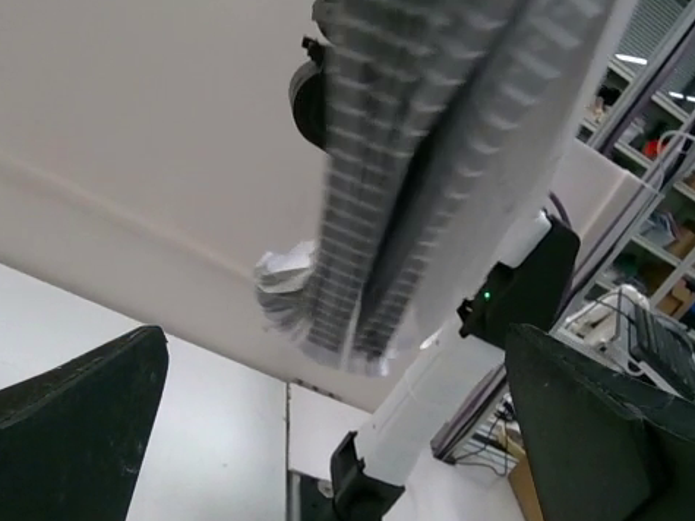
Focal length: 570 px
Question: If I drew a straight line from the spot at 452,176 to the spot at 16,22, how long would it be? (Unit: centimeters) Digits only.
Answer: 74.9

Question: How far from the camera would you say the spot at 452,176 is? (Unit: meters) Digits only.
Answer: 0.141

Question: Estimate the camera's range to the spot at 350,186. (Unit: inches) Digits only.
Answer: 6.1

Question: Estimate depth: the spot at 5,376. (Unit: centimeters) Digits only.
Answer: 63.9

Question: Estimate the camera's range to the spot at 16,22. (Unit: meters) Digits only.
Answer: 0.697

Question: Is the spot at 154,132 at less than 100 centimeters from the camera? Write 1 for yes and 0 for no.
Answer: 1

